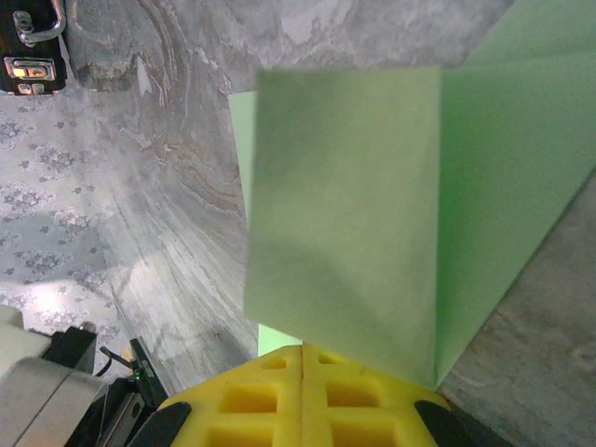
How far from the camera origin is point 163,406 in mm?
64

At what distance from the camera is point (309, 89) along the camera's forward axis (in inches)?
2.86

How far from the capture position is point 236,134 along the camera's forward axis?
0.343 ft

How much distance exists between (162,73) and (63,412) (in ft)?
0.40

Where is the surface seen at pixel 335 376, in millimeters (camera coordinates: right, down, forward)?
(7, 30, 72)

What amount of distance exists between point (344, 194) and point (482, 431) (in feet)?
0.15

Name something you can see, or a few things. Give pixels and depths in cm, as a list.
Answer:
- paper (503,186): 4.7 cm

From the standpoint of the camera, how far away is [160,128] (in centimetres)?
16.9

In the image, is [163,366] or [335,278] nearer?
[335,278]

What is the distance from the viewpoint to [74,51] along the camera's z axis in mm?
344

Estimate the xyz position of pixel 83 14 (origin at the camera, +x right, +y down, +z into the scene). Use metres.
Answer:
(-0.157, -0.152, 0.261)

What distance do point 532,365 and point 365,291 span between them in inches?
1.21

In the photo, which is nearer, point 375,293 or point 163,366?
point 375,293

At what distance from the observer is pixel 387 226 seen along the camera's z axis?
65mm

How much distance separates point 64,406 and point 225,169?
7.8 cm

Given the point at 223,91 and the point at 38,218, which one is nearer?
the point at 223,91

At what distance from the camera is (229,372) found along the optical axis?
0.247ft

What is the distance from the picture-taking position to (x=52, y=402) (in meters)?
0.09
